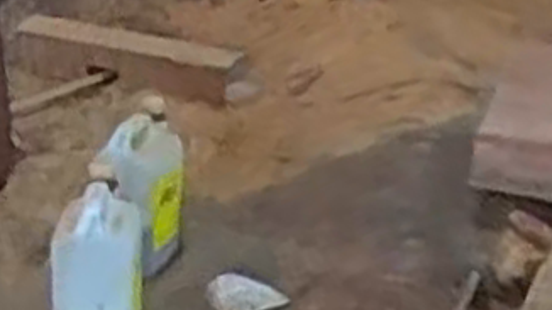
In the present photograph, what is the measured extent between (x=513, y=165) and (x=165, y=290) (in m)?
0.692

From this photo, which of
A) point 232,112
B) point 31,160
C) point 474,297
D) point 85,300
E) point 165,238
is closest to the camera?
point 85,300

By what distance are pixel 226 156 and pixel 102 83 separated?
0.438 m

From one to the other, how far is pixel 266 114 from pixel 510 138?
67.8 centimetres

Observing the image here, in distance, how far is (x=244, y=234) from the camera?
241.1 centimetres

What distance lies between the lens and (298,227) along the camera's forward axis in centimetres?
245.8

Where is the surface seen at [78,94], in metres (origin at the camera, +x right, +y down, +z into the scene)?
(-0.474, -0.146, 2.903)

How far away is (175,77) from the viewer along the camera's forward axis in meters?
2.908

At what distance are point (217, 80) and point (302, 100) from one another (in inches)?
8.30

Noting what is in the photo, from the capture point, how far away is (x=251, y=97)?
2934 millimetres

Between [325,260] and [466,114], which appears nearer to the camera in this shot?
[325,260]

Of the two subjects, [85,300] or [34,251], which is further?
[34,251]

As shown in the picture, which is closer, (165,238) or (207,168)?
(165,238)

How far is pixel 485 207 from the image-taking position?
2418 mm

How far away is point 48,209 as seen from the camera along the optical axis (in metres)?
2.399

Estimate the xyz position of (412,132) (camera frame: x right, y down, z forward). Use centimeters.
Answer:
(31.2, -5.1, 284.3)

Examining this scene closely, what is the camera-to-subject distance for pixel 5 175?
2.465 metres

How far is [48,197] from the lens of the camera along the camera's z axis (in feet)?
8.051

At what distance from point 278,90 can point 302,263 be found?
737 millimetres

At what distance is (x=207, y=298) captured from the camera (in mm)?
2124

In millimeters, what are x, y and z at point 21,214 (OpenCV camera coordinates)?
(-503, 118, 2379)

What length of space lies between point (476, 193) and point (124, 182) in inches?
30.21

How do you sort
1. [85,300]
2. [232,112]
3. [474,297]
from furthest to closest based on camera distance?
1. [232,112]
2. [474,297]
3. [85,300]
